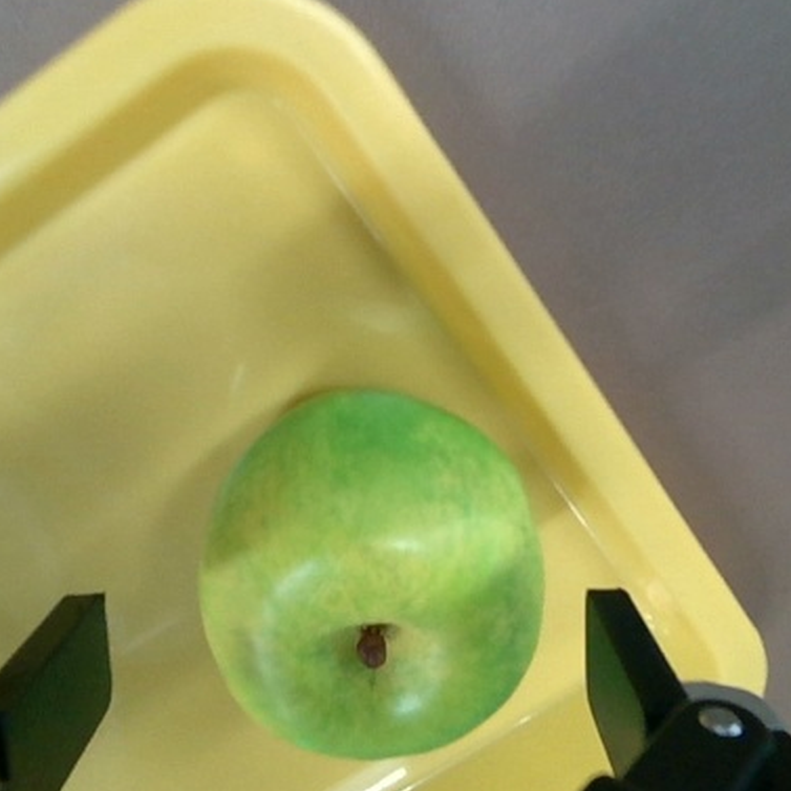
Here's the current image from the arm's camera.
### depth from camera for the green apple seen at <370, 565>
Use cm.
~16.1 cm.

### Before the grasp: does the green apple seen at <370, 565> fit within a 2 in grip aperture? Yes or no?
No.

